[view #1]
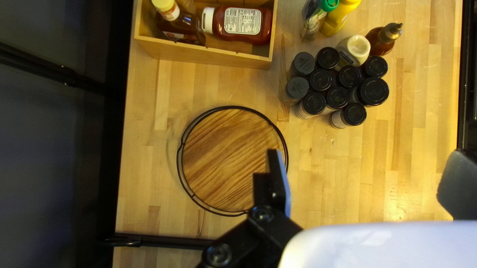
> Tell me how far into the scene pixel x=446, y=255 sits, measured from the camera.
Around 7.0 centimeters
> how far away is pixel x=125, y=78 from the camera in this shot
Around 92.2 centimeters
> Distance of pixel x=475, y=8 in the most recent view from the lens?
Around 65.7 centimeters
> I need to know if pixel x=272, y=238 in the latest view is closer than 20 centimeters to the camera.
Yes
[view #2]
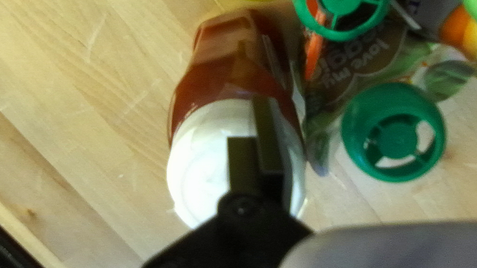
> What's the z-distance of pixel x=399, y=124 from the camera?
Around 15.8 centimeters
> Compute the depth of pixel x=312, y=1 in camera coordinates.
Around 15.8 centimeters
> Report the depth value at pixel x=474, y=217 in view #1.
Around 12.5 centimeters
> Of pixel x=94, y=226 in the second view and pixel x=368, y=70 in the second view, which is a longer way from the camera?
Pixel x=94, y=226 in the second view
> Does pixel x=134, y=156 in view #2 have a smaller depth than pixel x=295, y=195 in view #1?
Yes
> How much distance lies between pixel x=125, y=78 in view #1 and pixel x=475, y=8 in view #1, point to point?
Around 93.8 centimeters
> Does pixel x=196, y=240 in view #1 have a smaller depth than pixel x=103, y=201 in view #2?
No
